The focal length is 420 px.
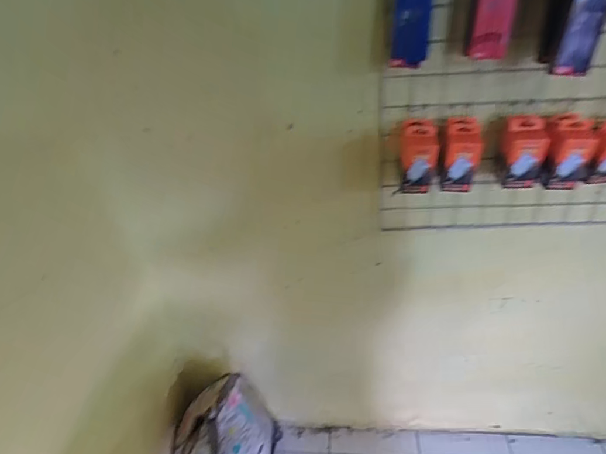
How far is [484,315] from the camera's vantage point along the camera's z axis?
3.625ft

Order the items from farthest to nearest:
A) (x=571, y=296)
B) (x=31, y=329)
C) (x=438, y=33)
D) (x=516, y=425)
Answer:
(x=516, y=425), (x=571, y=296), (x=31, y=329), (x=438, y=33)

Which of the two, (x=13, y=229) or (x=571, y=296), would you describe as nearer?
(x=13, y=229)

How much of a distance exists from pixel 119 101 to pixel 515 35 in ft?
2.25

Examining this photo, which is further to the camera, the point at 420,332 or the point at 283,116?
the point at 420,332

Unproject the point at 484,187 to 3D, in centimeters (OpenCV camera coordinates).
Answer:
(37.6, -8.2, 86.4)

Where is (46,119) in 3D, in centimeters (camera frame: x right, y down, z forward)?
(-44.4, -18.6, 72.0)

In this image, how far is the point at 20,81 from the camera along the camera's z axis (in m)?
0.69

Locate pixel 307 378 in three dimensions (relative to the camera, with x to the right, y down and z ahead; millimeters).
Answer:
(14, 486, 1330)

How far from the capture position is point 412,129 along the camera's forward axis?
774 millimetres

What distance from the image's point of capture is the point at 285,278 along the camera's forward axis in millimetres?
1067

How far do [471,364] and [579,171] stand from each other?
668 mm

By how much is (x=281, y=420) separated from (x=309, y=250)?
77.3 cm

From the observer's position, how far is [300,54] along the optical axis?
0.64 meters

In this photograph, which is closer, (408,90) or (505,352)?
(408,90)

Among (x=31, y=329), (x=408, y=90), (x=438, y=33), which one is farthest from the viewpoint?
(x=31, y=329)

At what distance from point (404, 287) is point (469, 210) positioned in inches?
10.84

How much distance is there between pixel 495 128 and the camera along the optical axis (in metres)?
0.78

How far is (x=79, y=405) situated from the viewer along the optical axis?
3.124ft

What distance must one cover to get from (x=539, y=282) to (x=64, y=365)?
3.737ft

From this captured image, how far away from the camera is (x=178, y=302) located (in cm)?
104.9

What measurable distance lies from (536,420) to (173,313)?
1.19 meters

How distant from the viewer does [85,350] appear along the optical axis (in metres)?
0.96
